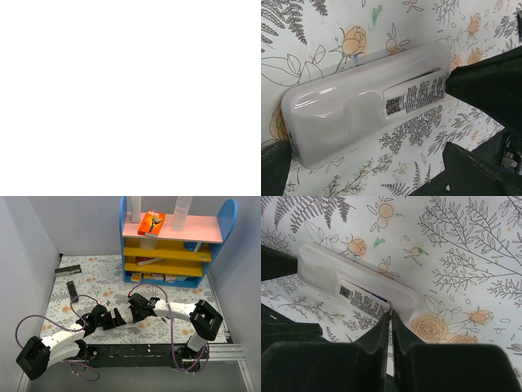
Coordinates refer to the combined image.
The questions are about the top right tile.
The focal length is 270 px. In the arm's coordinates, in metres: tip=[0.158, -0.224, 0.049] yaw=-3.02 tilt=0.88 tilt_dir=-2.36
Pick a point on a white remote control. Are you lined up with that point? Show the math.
White remote control: at (361, 97)
Going straight down, the gripper lands at: (353, 141)
Offset right in the picture ≈ 0.005 m
Offset up in the picture ≈ 0.027 m
Picture right, in the arm's axes = (cos(yaw), sin(yaw)) = (cos(-3.02), sin(-3.02)) = (-0.993, -0.121)
Picture up, in the arm's axes = (-sin(yaw), cos(yaw)) = (0.121, -0.993)
Move = offset right × picture right + offset up × picture up = 0.005 × (-0.993, -0.121) + 0.027 × (0.121, -0.993) = (-0.002, -0.027) m
New position = tip + move = (0.158, -0.224) + (-0.002, -0.027) = (0.156, -0.251) m
Length of the move = √((-0.002)² + (-0.027)²) = 0.027 m
Lined up (within 0.02 m)? 0.027 ≥ 0.02, so no
